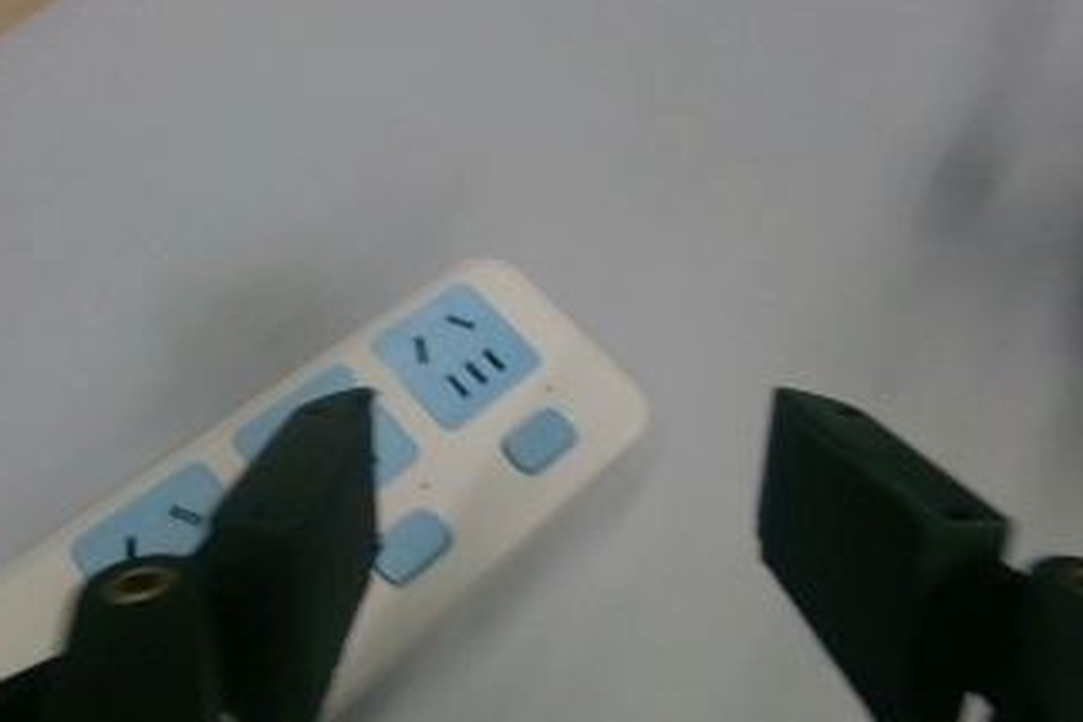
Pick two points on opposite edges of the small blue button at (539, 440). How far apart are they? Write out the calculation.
Physical span ~ 1.8 cm
Edges: (515, 464), (563, 417)
Span in the image = sqrt((563 - 515)**2 + (464 - 417)**2) = 67 px
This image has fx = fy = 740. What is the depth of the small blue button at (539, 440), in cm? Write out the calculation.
Depth = focal length * physical span / span in the image = 740 * 1.8 / 67 = 19.9 cm
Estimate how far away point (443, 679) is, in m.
0.19
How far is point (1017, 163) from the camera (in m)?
0.30
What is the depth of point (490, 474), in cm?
18.2
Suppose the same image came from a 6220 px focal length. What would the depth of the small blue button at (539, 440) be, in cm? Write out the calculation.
Depth = focal length * physical span / span in the image = 6220 * 1.8 / 67 = 167.1 cm
